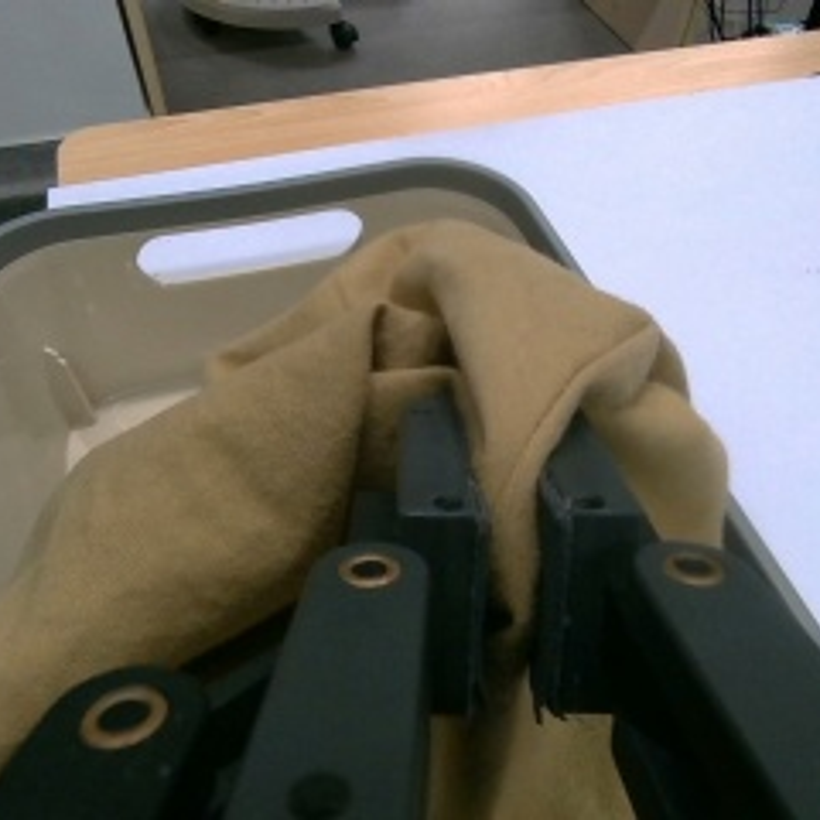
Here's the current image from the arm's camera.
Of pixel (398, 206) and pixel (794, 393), pixel (398, 206) is higher.
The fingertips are 6.2 in off the work surface.
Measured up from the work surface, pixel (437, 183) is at 3.3 in.
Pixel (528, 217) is 3.5 in above the work surface.
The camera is 9.8 in above the work surface.
